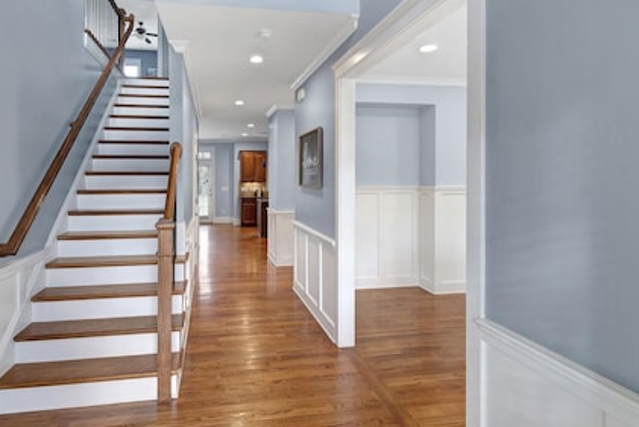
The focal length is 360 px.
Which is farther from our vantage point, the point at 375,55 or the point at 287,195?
the point at 287,195

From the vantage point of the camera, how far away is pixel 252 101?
472 cm

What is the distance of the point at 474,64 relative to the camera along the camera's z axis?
1.39 meters

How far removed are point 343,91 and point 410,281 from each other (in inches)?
107

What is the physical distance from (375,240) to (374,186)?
0.66m

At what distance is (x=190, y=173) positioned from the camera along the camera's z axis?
3619mm

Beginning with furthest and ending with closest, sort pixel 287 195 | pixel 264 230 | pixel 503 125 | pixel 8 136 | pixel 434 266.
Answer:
pixel 264 230 > pixel 287 195 > pixel 434 266 > pixel 8 136 > pixel 503 125

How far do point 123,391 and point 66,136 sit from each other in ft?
7.18

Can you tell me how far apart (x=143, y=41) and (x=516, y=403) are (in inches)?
395

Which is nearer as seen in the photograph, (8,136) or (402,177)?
(8,136)

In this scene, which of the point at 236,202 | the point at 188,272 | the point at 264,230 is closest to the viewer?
the point at 188,272

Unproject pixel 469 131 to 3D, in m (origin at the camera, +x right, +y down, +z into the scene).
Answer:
(0.54, -0.31, 1.45)

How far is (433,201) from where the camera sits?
443cm

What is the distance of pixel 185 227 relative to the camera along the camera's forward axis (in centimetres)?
301

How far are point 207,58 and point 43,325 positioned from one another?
2.40 m

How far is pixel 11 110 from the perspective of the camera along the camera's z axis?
190 cm

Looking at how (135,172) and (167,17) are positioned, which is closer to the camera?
(167,17)

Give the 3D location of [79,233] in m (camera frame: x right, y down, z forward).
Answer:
(-2.04, 0.17, 2.73)

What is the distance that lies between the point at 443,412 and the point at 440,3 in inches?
83.0

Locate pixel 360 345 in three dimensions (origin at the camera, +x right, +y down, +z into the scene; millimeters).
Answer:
(282, 1034, 2957)

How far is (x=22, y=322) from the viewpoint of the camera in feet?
6.57

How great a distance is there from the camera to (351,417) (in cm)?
208

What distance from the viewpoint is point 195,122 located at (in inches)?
189
